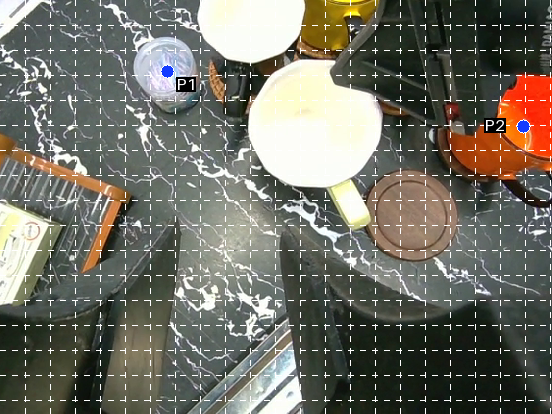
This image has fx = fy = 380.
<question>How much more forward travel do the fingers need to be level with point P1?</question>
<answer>About 23.4cm.</answer>
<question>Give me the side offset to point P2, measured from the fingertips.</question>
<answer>Right: 28.6cm.</answer>
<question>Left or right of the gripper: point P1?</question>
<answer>Left.</answer>
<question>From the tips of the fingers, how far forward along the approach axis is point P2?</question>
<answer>About 20.2cm.</answer>
